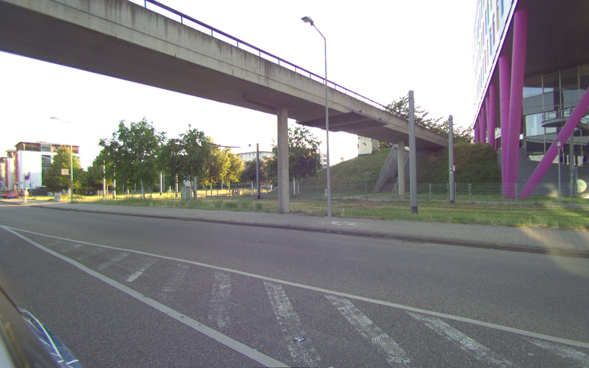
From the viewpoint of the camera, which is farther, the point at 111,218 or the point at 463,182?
the point at 463,182

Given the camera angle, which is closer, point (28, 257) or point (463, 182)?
point (28, 257)

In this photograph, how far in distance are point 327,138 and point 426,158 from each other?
90.9ft

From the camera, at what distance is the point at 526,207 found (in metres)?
18.5

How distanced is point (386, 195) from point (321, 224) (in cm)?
2084

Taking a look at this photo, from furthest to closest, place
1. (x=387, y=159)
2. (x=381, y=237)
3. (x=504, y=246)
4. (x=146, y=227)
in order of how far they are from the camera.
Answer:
(x=387, y=159), (x=146, y=227), (x=381, y=237), (x=504, y=246)

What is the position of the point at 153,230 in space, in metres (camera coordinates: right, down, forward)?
(-5.06, 1.71, 11.38)

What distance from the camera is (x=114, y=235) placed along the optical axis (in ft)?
33.3

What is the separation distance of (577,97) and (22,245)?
39.5m

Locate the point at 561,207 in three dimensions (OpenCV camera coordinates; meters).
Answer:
(15.71, 1.38, 17.68)

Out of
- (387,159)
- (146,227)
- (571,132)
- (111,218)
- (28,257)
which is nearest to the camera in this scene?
(28,257)

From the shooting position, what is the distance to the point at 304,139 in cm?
3372

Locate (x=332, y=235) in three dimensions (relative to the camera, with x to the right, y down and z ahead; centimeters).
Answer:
(140, 165, 994)

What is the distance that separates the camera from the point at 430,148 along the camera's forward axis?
130 feet

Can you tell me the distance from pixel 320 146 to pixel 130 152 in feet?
63.1

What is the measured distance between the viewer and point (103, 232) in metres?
10.8

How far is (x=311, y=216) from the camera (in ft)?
48.5

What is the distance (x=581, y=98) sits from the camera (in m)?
27.3

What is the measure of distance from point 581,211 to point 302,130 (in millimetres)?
24536

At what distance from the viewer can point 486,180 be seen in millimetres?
30421

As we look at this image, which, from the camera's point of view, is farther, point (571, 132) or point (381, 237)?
point (571, 132)

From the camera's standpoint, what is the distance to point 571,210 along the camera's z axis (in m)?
16.7

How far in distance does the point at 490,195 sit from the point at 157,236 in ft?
90.1
